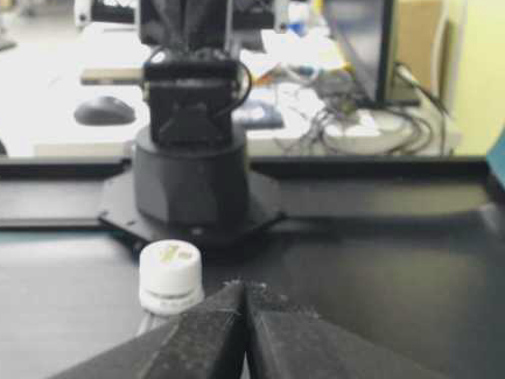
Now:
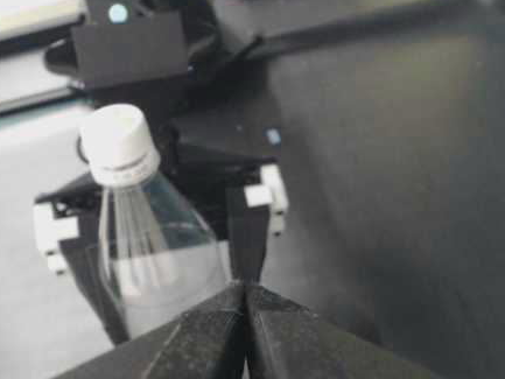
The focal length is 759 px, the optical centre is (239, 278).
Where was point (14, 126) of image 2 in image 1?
[38, 242]
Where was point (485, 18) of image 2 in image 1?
[490, 243]
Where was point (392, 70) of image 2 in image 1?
[400, 269]
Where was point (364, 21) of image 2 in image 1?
[380, 222]
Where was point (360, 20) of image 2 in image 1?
[377, 220]
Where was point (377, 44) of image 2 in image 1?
[389, 244]
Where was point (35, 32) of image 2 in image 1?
[78, 165]
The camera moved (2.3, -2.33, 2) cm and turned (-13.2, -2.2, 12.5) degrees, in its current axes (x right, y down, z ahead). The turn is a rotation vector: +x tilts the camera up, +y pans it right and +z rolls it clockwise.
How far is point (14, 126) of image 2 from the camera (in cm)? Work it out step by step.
Same point in image 1: (38, 242)
Lens distortion: small
Corrected for the turn = (38, 242) rotated by (13.2, 2.2, -12.5) degrees = (41, 107)
Disparity in x = 41 - 14 = 27 px
Pixels from centre = 41 - 239 = -198 px
Depth = (focal length × move right - pixels from centre × move ahead) / disparity = (759 × 2.3 - (-198) × 2) / 27 = (1745.7 - (-396)) / 27 = 2141.7 / 27 = 79.3 cm
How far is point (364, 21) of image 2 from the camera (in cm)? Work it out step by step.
Same point in image 1: (380, 222)
Lens distortion: small
Corrected for the turn = (380, 222) rotated by (13.2, 2.2, -12.5) degrees = (382, 5)
Disparity in x = 382 - 364 = 18 px
Pixels from centre = 382 - 239 = 143 px
Depth = (focal length × move right - pixels from centre × move ahead) / disparity = (759 × 2.3 - 143 × 2) / 18 = (1745.7 - 286) / 18 = 1459.7 / 18 = 81.1 cm
